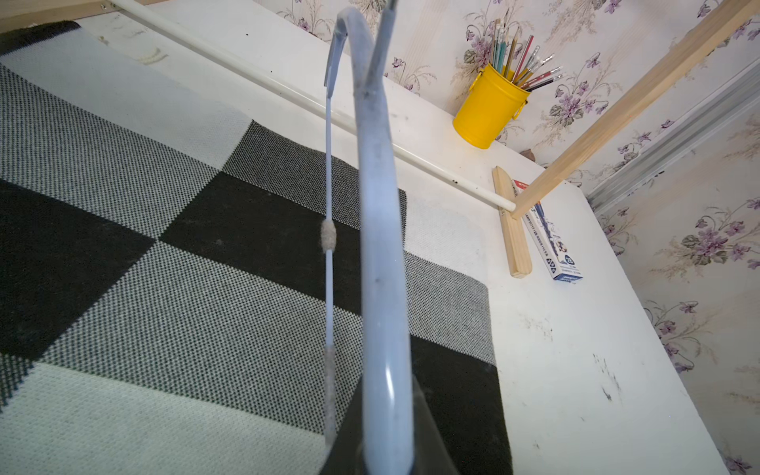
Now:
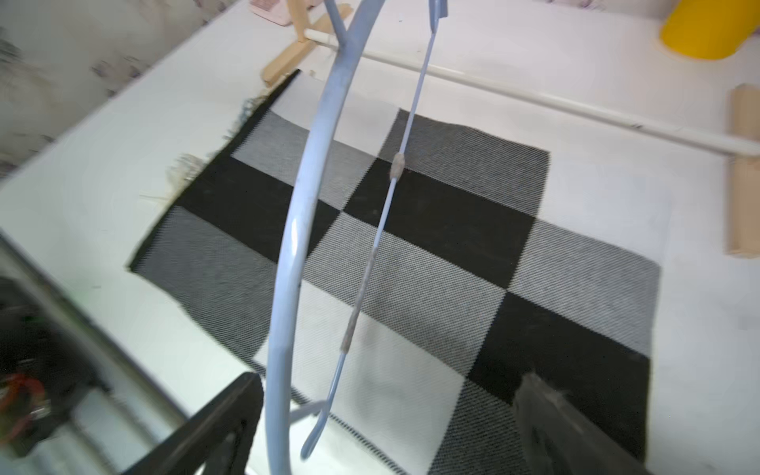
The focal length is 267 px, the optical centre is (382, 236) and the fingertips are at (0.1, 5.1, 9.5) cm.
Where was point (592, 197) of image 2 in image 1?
[440, 233]
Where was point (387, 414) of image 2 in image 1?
out of view
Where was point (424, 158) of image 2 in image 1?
[287, 180]
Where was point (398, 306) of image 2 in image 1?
[261, 374]
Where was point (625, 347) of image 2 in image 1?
[481, 361]
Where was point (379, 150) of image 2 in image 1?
[224, 163]
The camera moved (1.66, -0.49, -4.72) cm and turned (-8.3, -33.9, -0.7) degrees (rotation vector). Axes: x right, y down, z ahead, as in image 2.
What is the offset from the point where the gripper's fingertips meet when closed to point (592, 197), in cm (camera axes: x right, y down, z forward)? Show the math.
In image 1: (440, 233)
Lens distortion: small
With the camera's turn undone = (440, 233) rotated by (8.3, 33.9, 0.7) degrees = (664, 185)
Parallax in x = 664 - 592 = 72 px
Pixels from centre = 664 - 382 = 282 px
Depth = (focal length * move right - pixels from centre * move ahead) / parallax = (267 * 1.66 - 282 * (-4.72)) / 72 = (443.22 - (-1331.04)) / 72 = 1774.26 / 72 = 24.6 cm
Right of the camera ≈ 19.4 cm
Down from the camera ≈ -3.3 cm
From the fingertips = (right, down, depth) - fingertips = (19.4, -3.3, 24.6) - (0.1, 5.1, 9.5) = (19.3, -8.4, 15.1) cm
Between the fingers? no
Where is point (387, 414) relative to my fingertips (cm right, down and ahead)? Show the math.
In image 1: out of view, so can't triangulate
Estimated depth ≈ 20.5 cm
Right of the camera ≈ 0.4 cm
Down from the camera ≈ 12.8 cm
From the fingertips = (right, down, depth) - fingertips = (0.4, 12.8, 20.5) - (0.1, 5.1, 9.5) = (0.3, 7.7, 11.0) cm
Between the fingers? no
